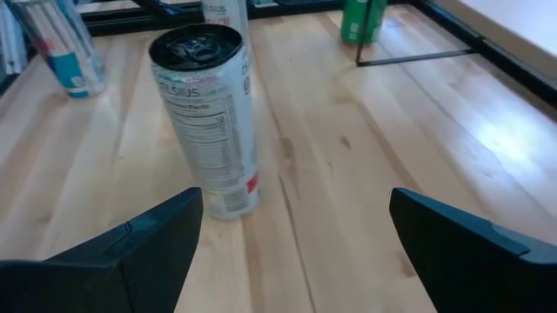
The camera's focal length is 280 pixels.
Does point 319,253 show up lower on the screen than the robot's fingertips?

Yes.

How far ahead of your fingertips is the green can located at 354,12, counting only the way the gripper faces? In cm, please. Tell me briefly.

Still 38.2 cm.

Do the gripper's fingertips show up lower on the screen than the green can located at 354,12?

Yes.

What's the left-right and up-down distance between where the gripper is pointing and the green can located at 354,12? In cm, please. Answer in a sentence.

The offset is 10.6 cm to the right and 10.9 cm up.

